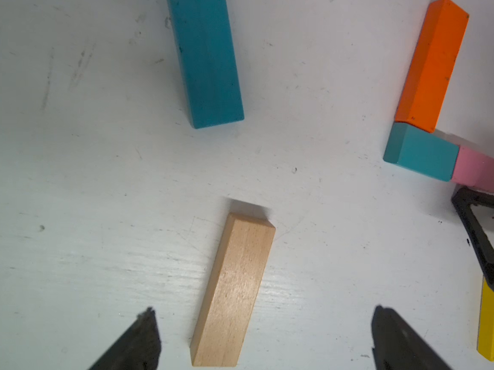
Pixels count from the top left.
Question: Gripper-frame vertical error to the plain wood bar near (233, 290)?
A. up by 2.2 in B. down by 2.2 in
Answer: B.

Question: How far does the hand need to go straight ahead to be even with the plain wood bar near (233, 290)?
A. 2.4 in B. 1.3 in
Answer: A.

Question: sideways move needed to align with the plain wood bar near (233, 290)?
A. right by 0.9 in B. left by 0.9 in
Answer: B.

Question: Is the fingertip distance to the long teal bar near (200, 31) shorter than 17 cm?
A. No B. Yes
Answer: B.

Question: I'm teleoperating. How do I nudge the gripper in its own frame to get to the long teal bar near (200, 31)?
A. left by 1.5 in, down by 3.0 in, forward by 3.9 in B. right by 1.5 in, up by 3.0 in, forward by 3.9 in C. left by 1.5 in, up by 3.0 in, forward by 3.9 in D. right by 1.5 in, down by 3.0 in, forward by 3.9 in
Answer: C.

